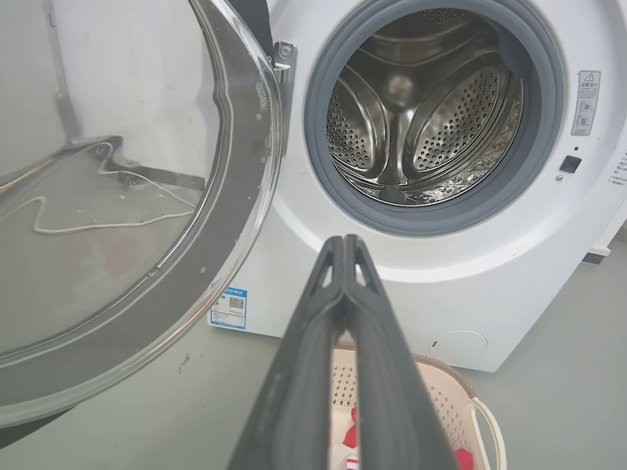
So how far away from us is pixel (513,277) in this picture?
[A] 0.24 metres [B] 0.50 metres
[B]
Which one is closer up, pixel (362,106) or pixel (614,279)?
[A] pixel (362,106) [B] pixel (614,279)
[A]
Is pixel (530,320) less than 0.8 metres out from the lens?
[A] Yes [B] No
[A]
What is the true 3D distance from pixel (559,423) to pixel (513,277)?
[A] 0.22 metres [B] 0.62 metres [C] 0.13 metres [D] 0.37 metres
[D]
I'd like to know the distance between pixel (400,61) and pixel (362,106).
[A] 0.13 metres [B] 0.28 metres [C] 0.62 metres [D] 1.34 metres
[A]
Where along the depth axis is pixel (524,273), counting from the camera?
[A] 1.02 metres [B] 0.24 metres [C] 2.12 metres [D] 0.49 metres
[D]
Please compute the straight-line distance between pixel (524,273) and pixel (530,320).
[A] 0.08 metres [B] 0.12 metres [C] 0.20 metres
[B]
